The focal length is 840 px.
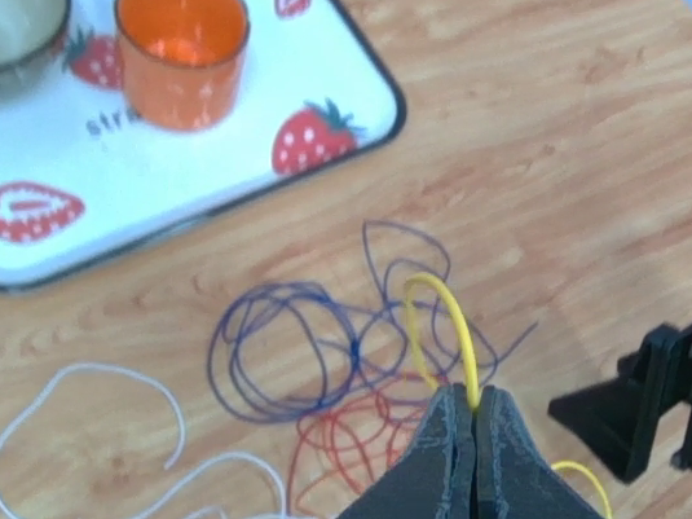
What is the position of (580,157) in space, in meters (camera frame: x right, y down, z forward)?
(0.211, -0.092, 0.736)

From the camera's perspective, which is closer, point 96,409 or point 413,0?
point 96,409

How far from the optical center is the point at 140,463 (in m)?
0.56

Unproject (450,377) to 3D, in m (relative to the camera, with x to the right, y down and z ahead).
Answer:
(0.079, 0.088, 0.621)

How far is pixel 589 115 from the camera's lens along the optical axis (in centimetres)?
76.0

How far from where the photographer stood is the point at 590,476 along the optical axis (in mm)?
609

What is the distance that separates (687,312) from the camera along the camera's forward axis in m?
0.69

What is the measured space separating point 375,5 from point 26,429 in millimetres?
449

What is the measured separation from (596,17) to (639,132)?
0.440 ft

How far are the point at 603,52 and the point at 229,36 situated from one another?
0.38m

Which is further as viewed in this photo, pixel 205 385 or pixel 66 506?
pixel 205 385

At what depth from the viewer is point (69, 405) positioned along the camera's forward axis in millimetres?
563

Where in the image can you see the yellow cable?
(468, 356)

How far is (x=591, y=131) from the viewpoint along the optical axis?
0.75 metres

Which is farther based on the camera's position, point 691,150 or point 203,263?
point 691,150

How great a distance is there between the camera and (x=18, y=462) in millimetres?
543

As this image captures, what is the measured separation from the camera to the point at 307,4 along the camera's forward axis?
73.2cm

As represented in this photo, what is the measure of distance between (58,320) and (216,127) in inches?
7.34
